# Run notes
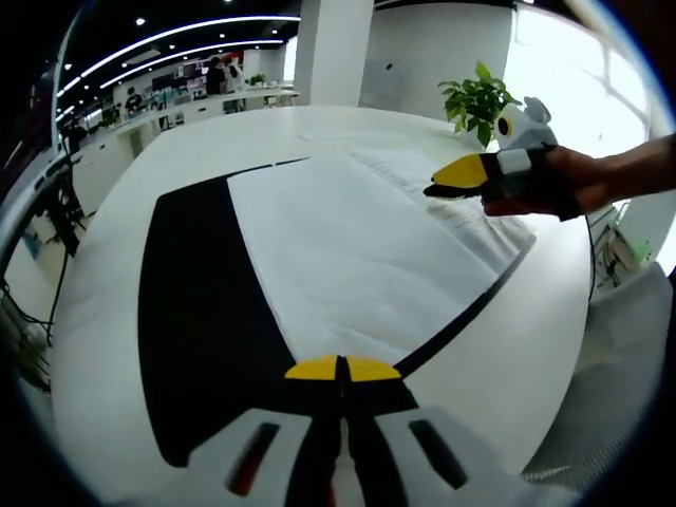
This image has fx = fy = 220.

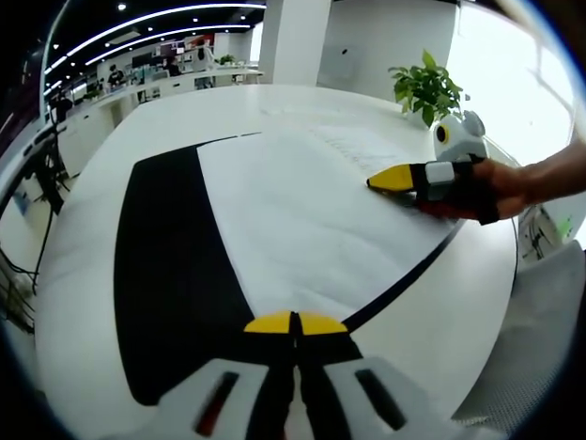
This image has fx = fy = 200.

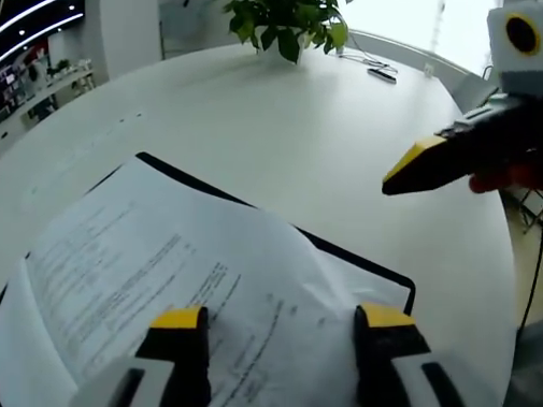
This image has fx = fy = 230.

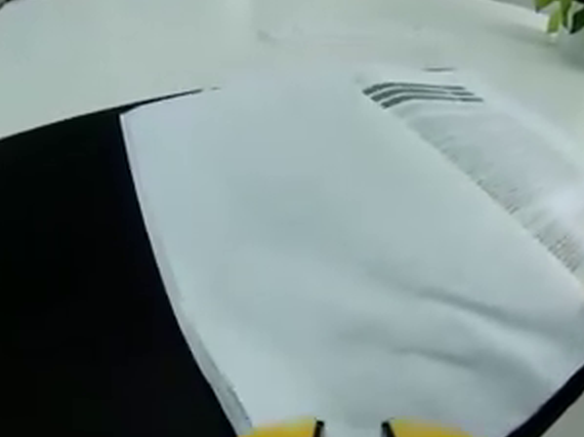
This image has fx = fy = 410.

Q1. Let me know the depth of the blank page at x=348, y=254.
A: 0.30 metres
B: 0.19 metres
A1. B

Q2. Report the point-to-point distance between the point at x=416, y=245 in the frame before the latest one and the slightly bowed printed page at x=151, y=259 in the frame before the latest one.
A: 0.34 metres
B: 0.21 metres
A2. B

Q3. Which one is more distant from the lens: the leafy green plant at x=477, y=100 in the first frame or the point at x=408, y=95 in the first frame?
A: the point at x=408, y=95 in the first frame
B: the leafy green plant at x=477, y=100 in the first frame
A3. A

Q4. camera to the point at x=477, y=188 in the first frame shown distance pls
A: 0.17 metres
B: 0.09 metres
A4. A

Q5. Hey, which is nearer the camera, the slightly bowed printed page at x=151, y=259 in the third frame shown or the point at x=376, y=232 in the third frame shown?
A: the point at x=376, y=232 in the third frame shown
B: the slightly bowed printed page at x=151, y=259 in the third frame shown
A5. B

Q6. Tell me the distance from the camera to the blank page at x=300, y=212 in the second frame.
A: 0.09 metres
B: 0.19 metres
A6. B

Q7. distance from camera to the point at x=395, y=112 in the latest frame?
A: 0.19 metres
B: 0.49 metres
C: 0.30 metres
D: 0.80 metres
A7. C

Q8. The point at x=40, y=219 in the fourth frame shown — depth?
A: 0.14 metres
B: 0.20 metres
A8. B

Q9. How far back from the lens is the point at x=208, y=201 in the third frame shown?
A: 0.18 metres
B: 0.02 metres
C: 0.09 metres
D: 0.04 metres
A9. A

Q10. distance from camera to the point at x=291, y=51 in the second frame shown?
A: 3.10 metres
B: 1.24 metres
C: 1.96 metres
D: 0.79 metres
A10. C

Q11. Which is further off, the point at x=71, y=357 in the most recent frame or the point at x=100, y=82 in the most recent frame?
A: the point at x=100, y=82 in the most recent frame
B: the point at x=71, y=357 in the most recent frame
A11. A

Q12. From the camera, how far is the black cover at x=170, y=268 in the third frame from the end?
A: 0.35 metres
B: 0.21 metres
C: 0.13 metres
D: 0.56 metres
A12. C

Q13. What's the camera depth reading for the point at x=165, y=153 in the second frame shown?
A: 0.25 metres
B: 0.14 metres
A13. A

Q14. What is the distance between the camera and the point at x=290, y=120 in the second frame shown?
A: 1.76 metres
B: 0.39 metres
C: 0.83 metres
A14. B

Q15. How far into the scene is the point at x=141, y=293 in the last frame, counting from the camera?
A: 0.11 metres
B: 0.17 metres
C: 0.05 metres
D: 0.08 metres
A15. B

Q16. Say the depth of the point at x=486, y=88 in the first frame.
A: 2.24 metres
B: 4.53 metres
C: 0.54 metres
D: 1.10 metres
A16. C

